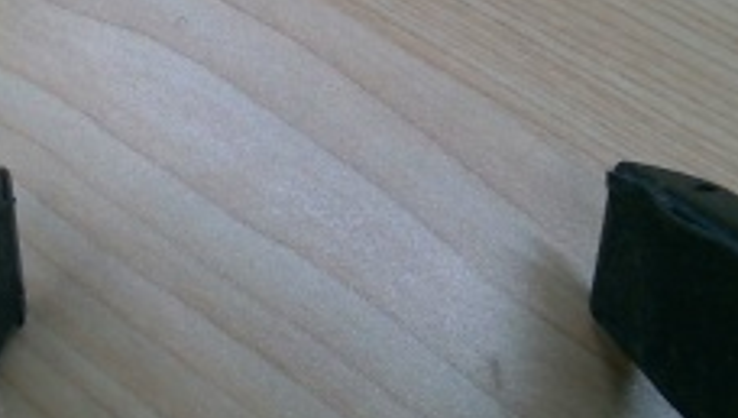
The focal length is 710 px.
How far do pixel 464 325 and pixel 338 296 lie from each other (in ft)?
0.060

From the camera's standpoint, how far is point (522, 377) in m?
0.104

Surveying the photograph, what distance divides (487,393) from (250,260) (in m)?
0.037

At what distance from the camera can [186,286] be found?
0.330 feet

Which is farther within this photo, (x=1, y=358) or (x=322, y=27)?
(x=322, y=27)

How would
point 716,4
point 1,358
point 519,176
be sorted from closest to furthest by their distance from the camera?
1. point 1,358
2. point 519,176
3. point 716,4

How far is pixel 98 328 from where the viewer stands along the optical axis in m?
0.096

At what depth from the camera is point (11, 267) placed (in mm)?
81

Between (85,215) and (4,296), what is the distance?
24 mm

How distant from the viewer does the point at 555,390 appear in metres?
0.104

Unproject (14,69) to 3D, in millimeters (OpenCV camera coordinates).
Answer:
(-60, -23, 110)

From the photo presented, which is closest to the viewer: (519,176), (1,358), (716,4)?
(1,358)

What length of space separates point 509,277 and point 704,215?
0.037 m

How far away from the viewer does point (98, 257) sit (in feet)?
0.328

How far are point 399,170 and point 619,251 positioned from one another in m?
0.037

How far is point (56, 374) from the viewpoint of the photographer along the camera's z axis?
0.093 m

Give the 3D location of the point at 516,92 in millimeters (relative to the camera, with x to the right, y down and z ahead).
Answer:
(24, -20, 124)

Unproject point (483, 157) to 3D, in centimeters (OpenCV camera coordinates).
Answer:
(1.8, -0.9, 11.8)

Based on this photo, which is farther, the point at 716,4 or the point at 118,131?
the point at 716,4

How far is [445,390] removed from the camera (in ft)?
0.332

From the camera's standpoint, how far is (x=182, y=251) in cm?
10.3

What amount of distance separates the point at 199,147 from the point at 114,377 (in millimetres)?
37

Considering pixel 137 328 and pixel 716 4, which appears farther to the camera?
pixel 716 4
